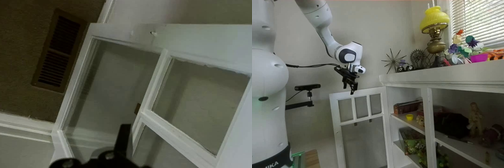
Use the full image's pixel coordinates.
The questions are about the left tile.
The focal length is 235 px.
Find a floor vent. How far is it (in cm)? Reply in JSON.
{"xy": [59, 50], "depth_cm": 102.1}
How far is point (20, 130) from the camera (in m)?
0.957
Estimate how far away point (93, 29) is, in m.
0.883
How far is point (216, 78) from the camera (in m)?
0.359
